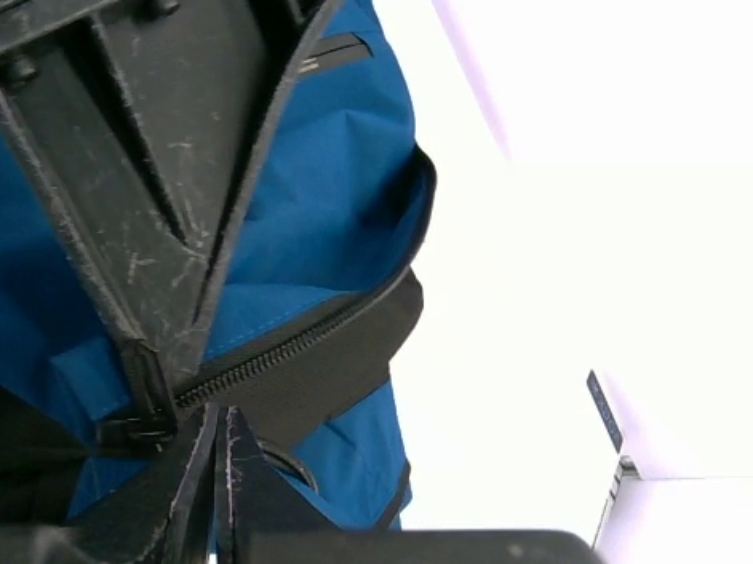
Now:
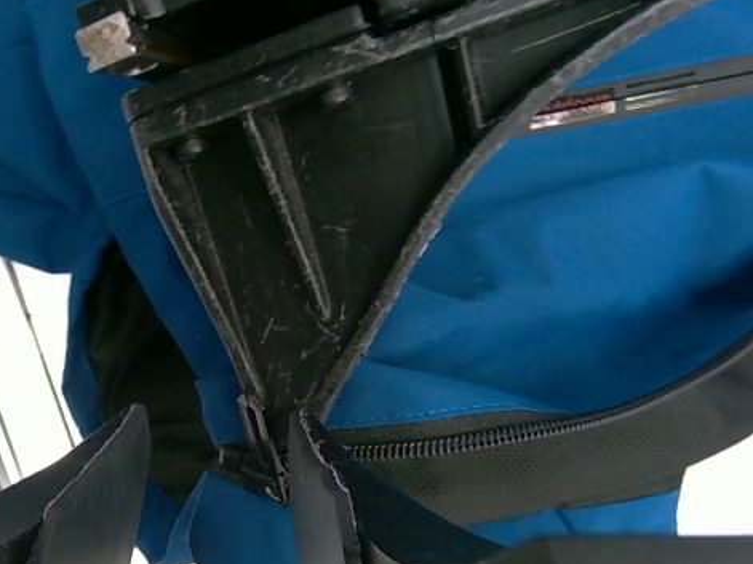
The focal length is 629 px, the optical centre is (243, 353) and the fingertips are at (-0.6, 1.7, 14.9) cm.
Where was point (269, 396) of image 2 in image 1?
[149, 338]
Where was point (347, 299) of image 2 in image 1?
[204, 214]
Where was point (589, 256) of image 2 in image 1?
[309, 183]
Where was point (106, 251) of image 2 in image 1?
out of view
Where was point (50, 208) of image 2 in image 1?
out of view
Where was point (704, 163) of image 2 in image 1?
[345, 111]
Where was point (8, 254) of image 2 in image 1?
out of view
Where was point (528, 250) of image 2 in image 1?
[272, 179]
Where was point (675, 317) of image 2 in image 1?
[356, 236]
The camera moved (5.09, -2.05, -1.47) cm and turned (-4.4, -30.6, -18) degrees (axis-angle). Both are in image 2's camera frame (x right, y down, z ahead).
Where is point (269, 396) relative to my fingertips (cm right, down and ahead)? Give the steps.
In image 1: (149, 338)
Lens distortion: small
Without the rotation = (149, 338) rotated by (4.4, 30.6, 18) degrees = (512, 312)
Parallax in x = 512 - 269 = 243 px
Pixels from centre = 512 - 243 = 269 px
Depth = (focal length * move right - pixels from centre * move ahead) / parallax = (629 * 5.09 - 269 * (-1.47)) / 243 = (3201.61 - (-395.43)) / 243 = 3597.04 / 243 = 14.8 cm
Right of the camera = (x - centre x) * depth / focal length = (269 - 243) * 14.8 / 629 = 0.6 cm
Down from the camera = (y - centre y) * depth / focal length = (396 - 353) * 14.8 / 629 = 1.0 cm
From the fingertips = (right, down, depth) - fingertips = (0.6, 1.0, 14.8) - (-0.6, 1.7, 14.9) = (1.2, -0.7, -0.1) cm
If I closed now, would that point be between the fingertips? yes
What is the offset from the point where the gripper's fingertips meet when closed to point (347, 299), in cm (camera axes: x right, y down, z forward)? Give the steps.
In image 1: (204, 214)
Lens distortion: small
Without the rotation = (204, 214) rotated by (4.4, 30.6, 18) degrees = (627, 191)
Parallax in x = 627 - 347 = 280 px
Pixels from centre = 627 - 243 = 384 px
Depth = (focal length * move right - pixels from centre * move ahead) / parallax = (629 * 5.09 - 384 * (-1.47)) / 280 = (3201.61 - (-564.48)) / 280 = 3766.09 / 280 = 13.5 cm
Right of the camera = (x - centre x) * depth / focal length = (347 - 243) * 13.5 / 629 = 2.2 cm
Down from the camera = (y - centre y) * depth / focal length = (299 - 353) * 13.5 / 629 = -1.2 cm
From the fingertips = (right, down, depth) - fingertips = (2.2, -1.2, 13.5) - (-0.6, 1.7, 14.9) = (2.8, -2.9, -1.4) cm
If I closed now, would that point be between the fingertips? no
